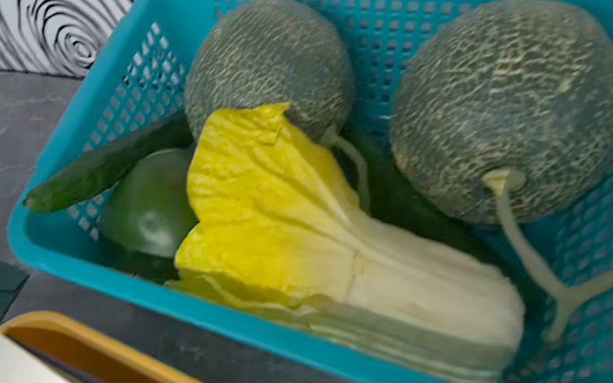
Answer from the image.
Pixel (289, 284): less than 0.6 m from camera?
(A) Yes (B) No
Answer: (A)
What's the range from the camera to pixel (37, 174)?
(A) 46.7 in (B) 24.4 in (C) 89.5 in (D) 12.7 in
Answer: (D)
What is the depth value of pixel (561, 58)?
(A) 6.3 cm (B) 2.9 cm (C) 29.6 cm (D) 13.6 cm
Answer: (C)
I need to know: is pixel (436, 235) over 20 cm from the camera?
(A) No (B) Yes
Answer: (B)
